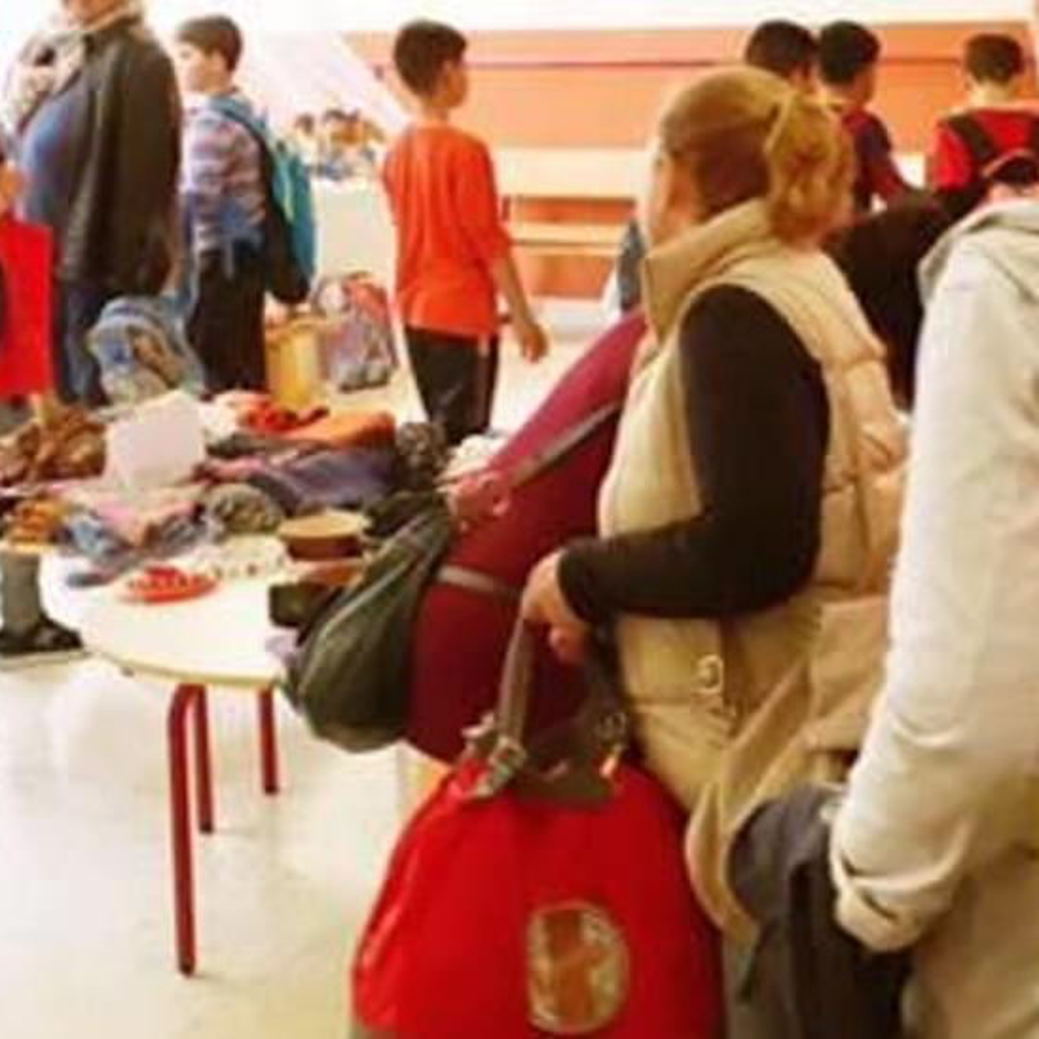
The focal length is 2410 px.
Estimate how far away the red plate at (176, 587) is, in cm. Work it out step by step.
Endpoints: (122, 587), (217, 580)
True size: about 12.9 cm
Size in the image = sqrt((217 - 122)^2 + (587 - 580)^2) = 95 px
Depth = focal length * true size / size in the image = 2410 * 12.9 / 95 = 327.3 cm
